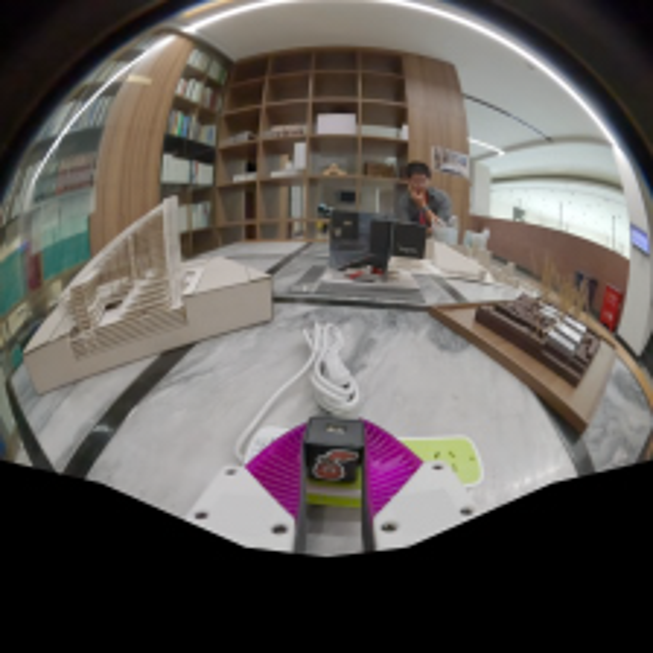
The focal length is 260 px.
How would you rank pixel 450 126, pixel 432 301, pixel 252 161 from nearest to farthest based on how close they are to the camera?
pixel 432 301
pixel 450 126
pixel 252 161

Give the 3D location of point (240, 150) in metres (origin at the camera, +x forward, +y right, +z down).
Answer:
(2.474, -1.077, -2.188)

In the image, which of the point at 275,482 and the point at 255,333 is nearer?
the point at 275,482

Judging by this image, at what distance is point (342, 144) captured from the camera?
2443 mm

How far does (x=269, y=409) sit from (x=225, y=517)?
0.22 meters

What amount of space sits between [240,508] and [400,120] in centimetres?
368.7

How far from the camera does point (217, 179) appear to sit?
2.48 metres

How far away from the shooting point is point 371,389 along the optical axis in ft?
1.03

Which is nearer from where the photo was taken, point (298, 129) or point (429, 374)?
point (429, 374)

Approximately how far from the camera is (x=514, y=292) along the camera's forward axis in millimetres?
778

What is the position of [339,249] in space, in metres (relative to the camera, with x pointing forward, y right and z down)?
(0.823, 0.042, -0.255)

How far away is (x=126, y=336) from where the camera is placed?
31.2 cm

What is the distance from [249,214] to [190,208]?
145.6cm

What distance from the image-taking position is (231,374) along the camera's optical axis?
33.0 cm

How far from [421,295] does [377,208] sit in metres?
6.25

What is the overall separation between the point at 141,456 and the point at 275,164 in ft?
12.32

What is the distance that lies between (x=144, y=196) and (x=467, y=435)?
7.370ft

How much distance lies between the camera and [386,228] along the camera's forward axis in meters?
0.64

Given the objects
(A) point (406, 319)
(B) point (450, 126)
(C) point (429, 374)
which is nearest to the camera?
(C) point (429, 374)

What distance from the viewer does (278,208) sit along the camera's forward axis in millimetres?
3357

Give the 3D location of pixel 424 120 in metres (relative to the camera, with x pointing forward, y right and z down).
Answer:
(1.948, 1.076, -2.270)

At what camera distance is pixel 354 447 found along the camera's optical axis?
0.14 metres

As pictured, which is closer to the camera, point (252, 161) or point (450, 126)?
point (450, 126)
